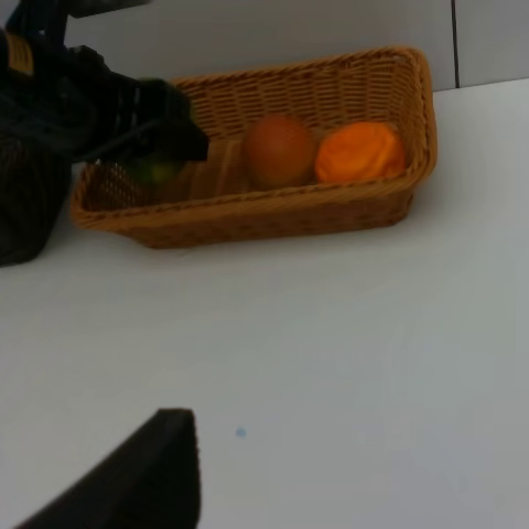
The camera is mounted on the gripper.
the tan basket at <266, 220> camera range - 0.519 m
lateral move to align with the tan basket at <266, 220> - 0.071 m left
